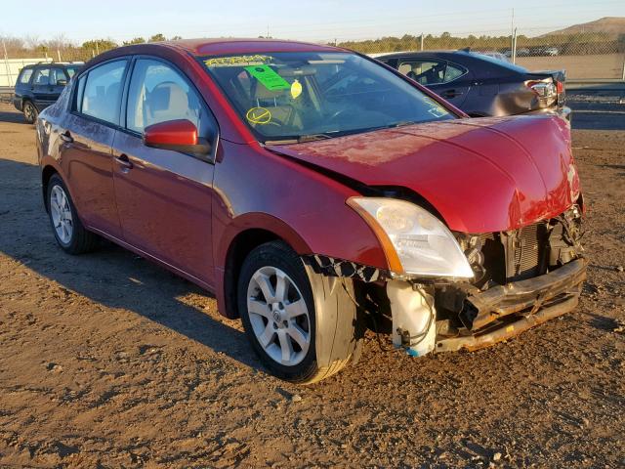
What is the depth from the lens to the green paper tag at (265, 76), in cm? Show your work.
Edges: (245, 68), (289, 86)
Actual size parallel to the image plane ≈ 30.8 cm
Size in pixels = √((289 - 245)² + (86 - 68)²) = 48 px
Focal length ≈ 650 px
Depth = focal length · actual size / size in pixels = 650 · 30.8 / 48 = 417.1 cm
